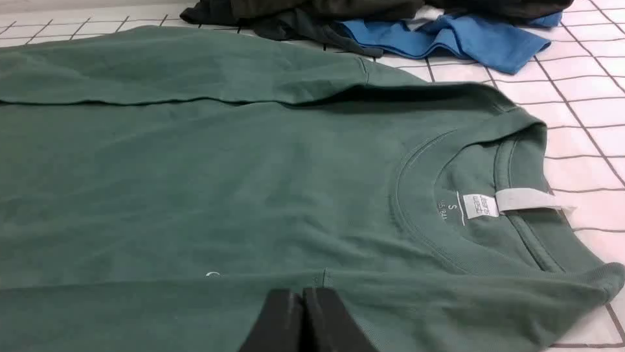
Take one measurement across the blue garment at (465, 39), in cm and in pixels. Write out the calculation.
Real size ≈ 18.2 cm
Endpoints: (346, 21), (537, 51)
Size in pixels = √((537 - 346)² + (51 - 21)²) = 193 px
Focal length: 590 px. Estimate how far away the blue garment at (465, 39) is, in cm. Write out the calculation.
Distance = focal length · real size / size in pixels = 590 · 18.2 / 193 = 55.6 cm
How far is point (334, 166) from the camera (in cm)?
42.5
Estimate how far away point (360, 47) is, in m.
0.574
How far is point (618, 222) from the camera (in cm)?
35.1
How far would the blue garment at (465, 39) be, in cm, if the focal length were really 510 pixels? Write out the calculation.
Distance = focal length · real size / size in pixels = 510 · 18.2 / 193 = 48.1 cm
